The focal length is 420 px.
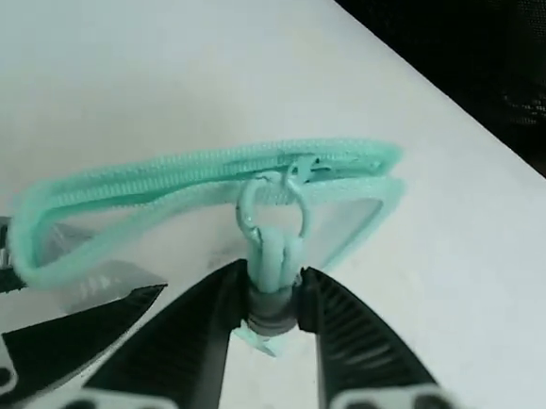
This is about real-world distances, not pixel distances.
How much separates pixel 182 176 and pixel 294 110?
0.269m

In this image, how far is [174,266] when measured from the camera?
0.320 m

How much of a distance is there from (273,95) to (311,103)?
36 mm

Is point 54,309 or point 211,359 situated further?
point 54,309

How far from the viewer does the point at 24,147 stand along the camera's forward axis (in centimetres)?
32.2

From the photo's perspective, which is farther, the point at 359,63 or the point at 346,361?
the point at 359,63

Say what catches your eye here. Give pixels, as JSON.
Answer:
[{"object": "mint-green zipper", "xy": [164, 177]}]

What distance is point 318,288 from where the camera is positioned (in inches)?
4.84

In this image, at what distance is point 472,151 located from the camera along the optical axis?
412mm

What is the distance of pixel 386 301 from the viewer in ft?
1.136

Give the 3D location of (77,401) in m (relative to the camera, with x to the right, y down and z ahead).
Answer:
(-0.035, 0.035, 0.077)

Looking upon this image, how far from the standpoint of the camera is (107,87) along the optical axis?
351 millimetres

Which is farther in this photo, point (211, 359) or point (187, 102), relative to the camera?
point (187, 102)

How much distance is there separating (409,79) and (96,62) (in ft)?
0.942

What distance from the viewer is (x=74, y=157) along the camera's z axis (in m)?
0.328

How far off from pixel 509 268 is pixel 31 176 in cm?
40.4

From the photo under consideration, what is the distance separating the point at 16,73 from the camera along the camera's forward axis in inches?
13.33

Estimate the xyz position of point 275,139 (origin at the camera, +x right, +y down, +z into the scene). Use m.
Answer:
(0.003, -0.057, 0.369)
